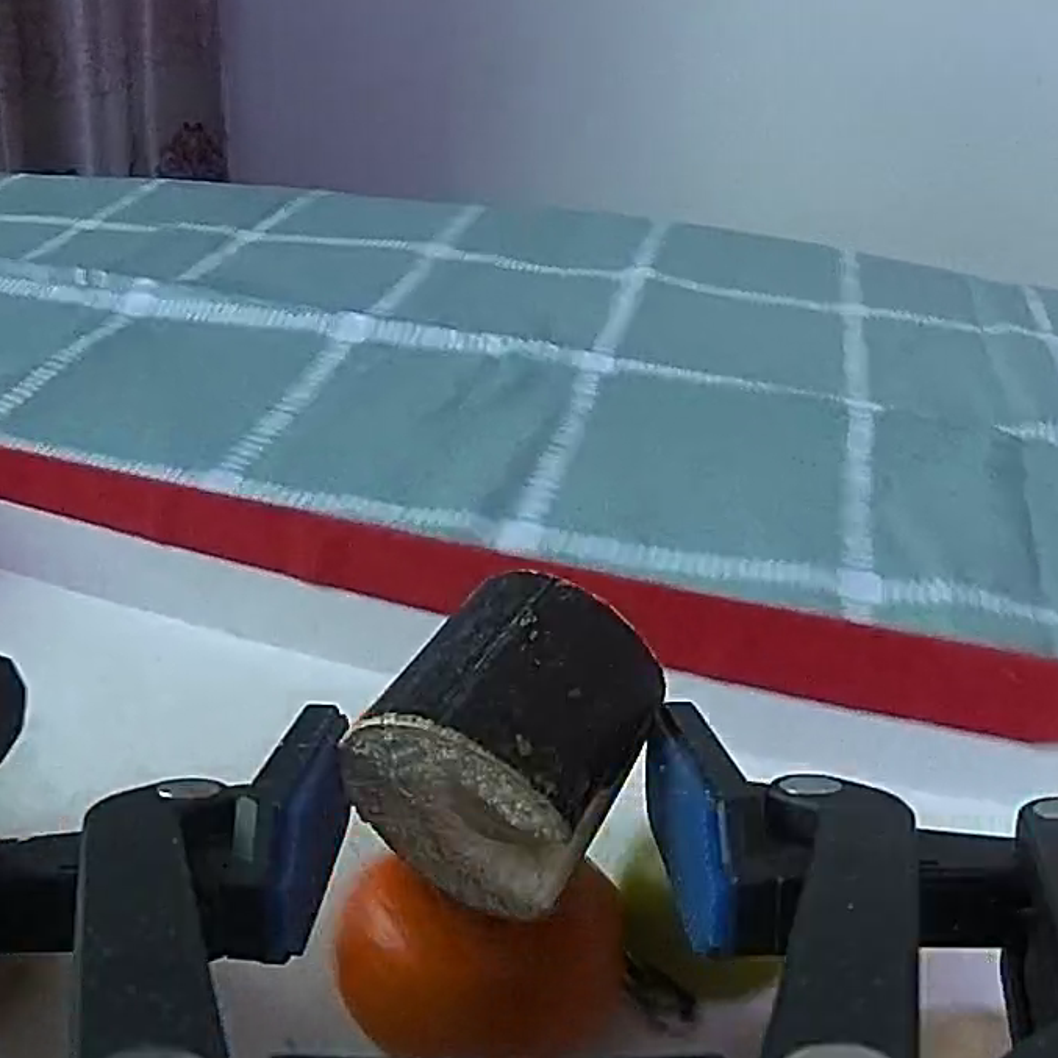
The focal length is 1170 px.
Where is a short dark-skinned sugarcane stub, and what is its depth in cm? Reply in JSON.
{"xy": [488, 763], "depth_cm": 12.3}
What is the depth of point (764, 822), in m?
0.10
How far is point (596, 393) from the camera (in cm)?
39.2
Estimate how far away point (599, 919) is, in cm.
16.6
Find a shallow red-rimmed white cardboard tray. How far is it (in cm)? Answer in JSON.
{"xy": [166, 622], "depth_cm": 27.0}
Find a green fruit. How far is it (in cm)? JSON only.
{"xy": [644, 925], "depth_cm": 17.1}
